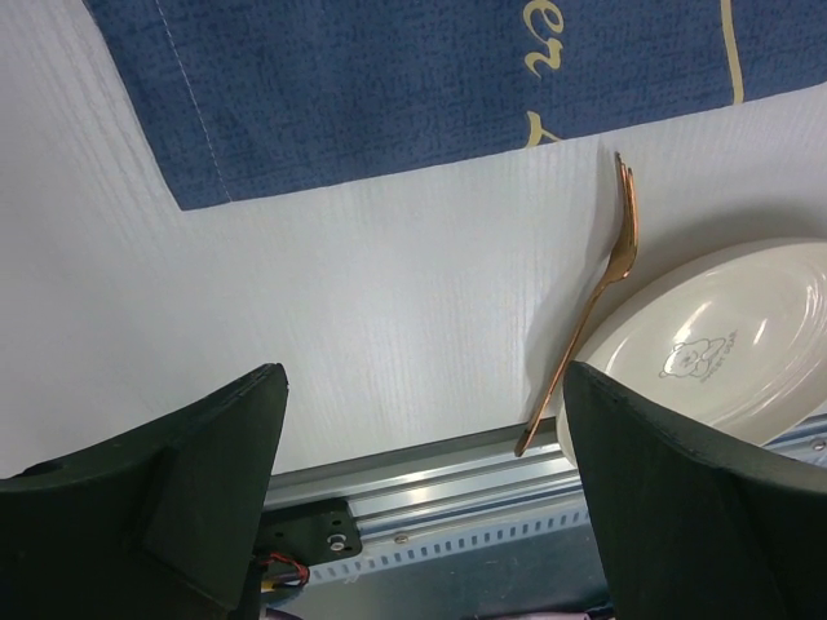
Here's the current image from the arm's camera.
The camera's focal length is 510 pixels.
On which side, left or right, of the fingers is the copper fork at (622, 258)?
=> Right.
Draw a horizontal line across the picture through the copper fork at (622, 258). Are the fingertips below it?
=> Yes.
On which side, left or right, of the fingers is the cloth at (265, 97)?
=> Left.
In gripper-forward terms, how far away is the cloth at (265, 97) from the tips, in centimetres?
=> 8.6 centimetres.
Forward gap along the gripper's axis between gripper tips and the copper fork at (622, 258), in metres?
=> 0.092 metres.
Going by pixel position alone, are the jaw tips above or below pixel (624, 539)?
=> Above.
